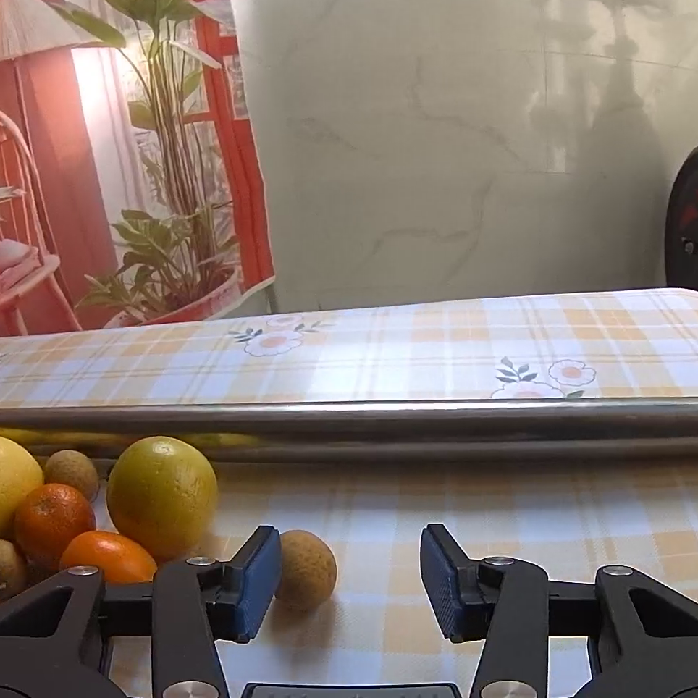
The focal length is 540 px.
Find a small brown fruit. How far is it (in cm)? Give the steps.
Pixel: (305, 559)
Edges: (304, 610), (310, 532)
Size in pixels = √((310 − 304)² + (610 − 532)²) = 78 px
Real size ≈ 2.7 cm
Depth = focal length × real size ÷ size in pixels = 540 × 2.7 ÷ 78 = 18.7 cm
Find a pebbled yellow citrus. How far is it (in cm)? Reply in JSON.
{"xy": [160, 486], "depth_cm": 19.2}
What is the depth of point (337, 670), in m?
0.164
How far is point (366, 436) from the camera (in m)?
0.228
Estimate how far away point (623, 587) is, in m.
0.081
